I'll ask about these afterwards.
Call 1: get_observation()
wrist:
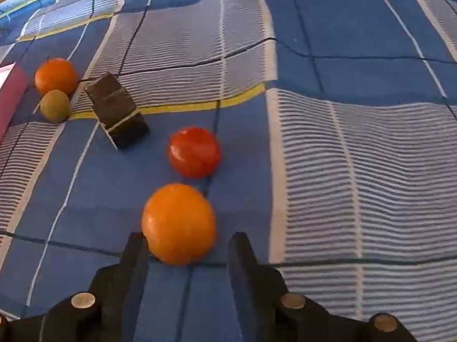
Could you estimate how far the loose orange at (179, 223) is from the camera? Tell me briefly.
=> Estimated at 13.4 centimeters.
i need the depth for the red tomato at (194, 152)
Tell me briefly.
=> Maybe 16.6 centimeters.
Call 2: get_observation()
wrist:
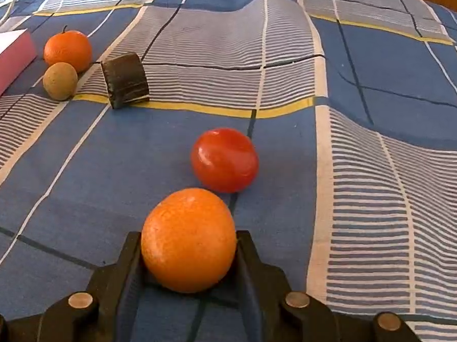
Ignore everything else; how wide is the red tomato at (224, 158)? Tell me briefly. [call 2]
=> Around 2.9 centimeters, I'd say.
